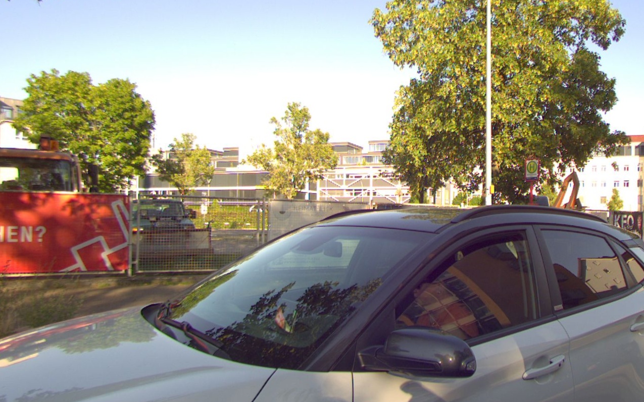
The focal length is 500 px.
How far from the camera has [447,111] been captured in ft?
52.8

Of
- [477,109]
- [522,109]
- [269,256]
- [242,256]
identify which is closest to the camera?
[269,256]

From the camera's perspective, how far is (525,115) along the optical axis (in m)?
15.5

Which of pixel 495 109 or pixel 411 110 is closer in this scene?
pixel 495 109

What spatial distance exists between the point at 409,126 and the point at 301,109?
1607 cm

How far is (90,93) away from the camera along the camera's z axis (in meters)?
28.3

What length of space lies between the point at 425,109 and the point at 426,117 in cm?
97

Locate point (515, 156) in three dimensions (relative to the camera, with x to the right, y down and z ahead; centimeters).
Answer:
(707, -157, 1766)

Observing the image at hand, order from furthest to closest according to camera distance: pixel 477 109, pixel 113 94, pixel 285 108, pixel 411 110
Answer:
pixel 285 108 > pixel 113 94 > pixel 411 110 > pixel 477 109

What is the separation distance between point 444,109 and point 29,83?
23543mm

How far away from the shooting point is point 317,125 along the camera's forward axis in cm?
3226

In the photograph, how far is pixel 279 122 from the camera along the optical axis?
3209 centimetres

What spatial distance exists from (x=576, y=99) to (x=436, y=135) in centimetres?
521

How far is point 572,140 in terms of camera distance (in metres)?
17.9

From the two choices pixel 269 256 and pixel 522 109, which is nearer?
pixel 269 256

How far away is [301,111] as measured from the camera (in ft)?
105

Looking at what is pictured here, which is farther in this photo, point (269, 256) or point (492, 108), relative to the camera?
point (492, 108)

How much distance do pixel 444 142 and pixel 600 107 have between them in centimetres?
535

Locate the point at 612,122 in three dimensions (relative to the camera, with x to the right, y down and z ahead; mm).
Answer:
(9532, -2502, 15599)

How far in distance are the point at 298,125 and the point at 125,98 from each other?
9952mm

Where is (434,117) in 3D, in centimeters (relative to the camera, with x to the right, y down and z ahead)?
(376, -267, 1640)

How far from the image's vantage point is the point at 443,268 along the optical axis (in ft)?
12.0

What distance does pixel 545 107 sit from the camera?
15013 mm
